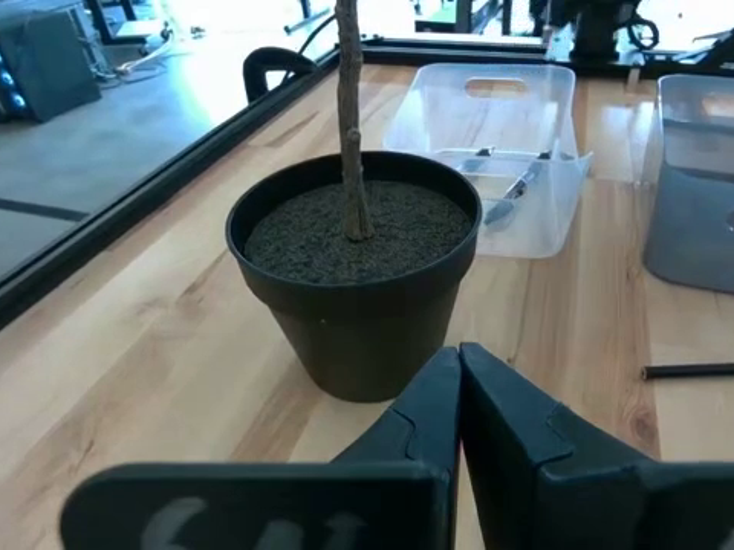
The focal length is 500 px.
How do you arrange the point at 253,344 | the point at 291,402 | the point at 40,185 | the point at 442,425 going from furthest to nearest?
the point at 40,185
the point at 253,344
the point at 291,402
the point at 442,425

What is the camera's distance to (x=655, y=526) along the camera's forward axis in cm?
3.5

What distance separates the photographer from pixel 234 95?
9.949ft

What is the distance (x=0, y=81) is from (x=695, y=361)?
3.412m

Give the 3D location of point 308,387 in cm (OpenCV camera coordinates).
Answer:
(-3.3, 6.4, 28.7)

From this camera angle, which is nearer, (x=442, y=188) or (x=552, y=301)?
(x=442, y=188)

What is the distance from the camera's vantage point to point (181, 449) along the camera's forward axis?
0.262 meters

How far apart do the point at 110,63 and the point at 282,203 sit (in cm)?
387.6

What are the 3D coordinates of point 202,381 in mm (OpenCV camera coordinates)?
(-95, 62, 297)

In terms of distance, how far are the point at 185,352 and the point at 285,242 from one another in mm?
117

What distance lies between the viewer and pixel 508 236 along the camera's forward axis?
354mm

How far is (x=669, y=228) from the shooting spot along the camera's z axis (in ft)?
1.024

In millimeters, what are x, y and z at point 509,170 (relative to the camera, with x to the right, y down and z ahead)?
(94, -69, 320)

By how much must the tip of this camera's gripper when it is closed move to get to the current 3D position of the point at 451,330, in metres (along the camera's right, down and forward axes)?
(0.035, 0.015, 0.204)

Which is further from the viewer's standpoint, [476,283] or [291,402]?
[476,283]

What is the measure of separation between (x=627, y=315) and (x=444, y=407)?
282 millimetres

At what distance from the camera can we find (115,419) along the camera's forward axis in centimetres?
28.1

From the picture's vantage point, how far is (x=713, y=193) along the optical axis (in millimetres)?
283

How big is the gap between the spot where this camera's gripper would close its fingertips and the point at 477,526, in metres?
0.145

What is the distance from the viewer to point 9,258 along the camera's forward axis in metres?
1.827

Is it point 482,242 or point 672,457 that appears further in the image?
point 482,242

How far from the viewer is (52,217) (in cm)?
203.1

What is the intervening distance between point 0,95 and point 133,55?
1.043m

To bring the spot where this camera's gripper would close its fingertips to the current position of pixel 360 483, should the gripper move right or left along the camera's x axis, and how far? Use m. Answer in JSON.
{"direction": "left", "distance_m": 0.020}

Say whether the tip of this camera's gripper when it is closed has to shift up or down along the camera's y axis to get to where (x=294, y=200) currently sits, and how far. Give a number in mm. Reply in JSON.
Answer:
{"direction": "up", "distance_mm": 61}

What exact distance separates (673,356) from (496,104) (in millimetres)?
317

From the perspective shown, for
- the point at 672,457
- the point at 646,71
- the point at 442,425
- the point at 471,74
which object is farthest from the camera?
the point at 646,71
